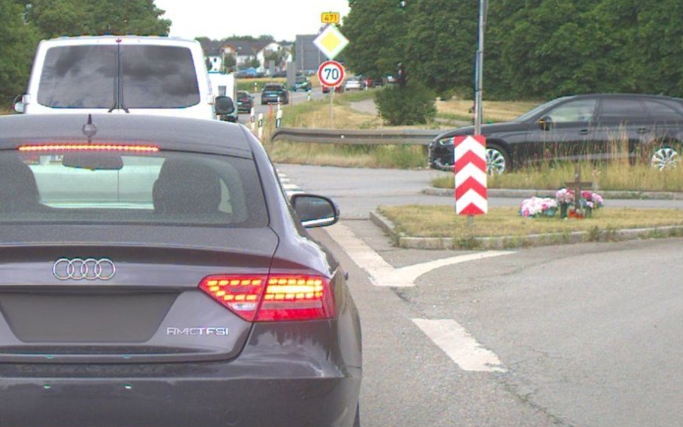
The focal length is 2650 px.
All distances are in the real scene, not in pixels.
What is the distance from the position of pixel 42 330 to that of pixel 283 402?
75 cm

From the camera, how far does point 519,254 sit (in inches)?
934

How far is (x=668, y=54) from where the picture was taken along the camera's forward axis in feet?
263

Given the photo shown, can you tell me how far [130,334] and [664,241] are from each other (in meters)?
18.7

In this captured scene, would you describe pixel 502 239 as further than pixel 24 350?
Yes

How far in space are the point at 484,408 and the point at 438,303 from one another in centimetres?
571

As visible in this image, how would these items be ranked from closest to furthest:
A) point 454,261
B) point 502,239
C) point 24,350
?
point 24,350 < point 454,261 < point 502,239

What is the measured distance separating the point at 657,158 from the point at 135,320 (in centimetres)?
3184

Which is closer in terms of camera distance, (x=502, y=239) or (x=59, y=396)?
(x=59, y=396)

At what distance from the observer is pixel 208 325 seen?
7.87 metres

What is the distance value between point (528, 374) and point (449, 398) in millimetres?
1378

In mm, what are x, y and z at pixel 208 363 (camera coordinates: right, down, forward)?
(-395, 442, 7854)

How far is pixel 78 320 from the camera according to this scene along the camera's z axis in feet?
25.7

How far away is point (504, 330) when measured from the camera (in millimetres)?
16586

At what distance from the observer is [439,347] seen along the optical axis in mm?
15473

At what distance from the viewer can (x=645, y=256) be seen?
924 inches

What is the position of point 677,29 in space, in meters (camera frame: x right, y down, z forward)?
(9.96, -5.42, 78.94)

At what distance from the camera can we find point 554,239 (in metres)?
25.0

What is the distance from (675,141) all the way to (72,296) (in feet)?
108

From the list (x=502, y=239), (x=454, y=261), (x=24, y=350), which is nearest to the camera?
(x=24, y=350)

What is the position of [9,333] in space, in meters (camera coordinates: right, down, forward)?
(-0.95, 0.34, 7.59)

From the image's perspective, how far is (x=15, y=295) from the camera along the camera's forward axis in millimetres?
7808
